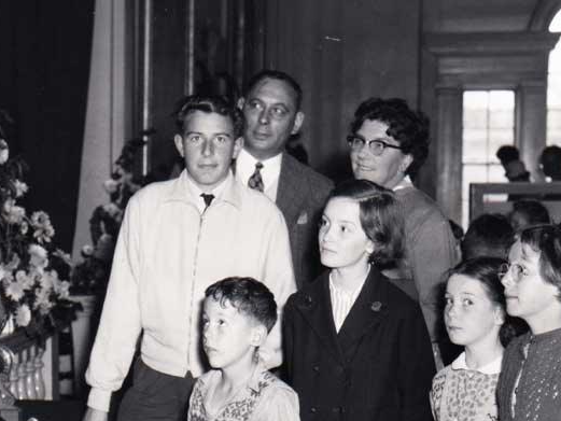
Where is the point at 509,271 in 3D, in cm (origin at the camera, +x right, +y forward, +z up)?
(58, 259, -16)

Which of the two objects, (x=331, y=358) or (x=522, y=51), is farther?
(x=522, y=51)

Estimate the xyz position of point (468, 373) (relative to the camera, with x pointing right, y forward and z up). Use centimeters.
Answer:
(52, 279, -45)

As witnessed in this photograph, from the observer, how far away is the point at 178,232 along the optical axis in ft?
9.61

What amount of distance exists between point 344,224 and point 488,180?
8.44 meters

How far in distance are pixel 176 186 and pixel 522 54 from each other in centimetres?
833

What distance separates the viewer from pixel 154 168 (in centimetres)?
628

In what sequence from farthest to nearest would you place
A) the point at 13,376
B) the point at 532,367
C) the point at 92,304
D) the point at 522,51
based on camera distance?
the point at 522,51, the point at 92,304, the point at 13,376, the point at 532,367

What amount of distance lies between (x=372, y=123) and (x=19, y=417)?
5.47ft

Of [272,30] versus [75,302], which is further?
[272,30]

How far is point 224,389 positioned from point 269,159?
1354mm

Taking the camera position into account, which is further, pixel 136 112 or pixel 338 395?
pixel 136 112

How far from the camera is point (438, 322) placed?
10.7 feet

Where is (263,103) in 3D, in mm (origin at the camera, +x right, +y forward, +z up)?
(-65, 3708, 394)

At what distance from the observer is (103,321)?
290 cm

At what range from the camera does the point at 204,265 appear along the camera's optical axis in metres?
2.89

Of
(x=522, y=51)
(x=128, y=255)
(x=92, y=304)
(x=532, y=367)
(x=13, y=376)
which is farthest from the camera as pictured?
(x=522, y=51)

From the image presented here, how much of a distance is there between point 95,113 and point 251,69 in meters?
4.38

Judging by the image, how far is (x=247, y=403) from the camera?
2.53 meters

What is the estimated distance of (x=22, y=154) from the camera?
18.0 feet

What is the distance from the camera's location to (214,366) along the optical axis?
8.31ft

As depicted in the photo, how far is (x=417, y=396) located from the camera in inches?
107

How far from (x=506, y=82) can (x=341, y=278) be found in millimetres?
8390
